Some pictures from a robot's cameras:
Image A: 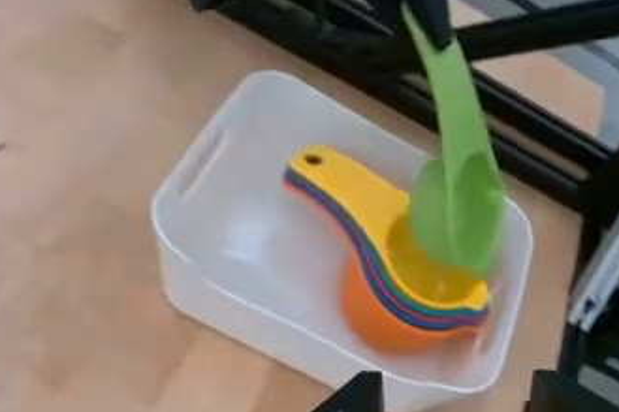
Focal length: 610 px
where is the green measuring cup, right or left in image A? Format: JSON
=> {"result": "right"}
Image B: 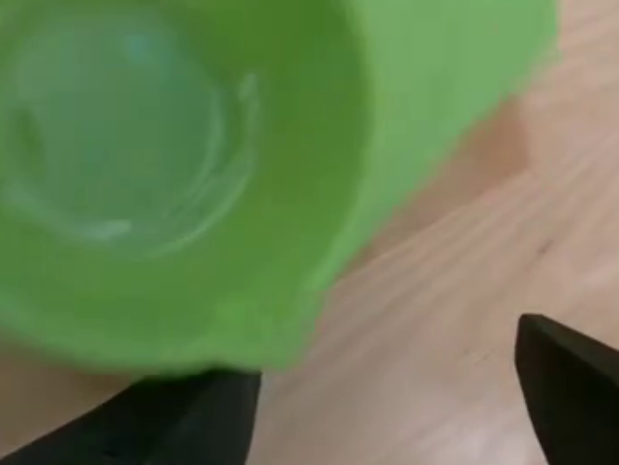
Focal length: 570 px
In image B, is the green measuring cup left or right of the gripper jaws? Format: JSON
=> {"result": "left"}
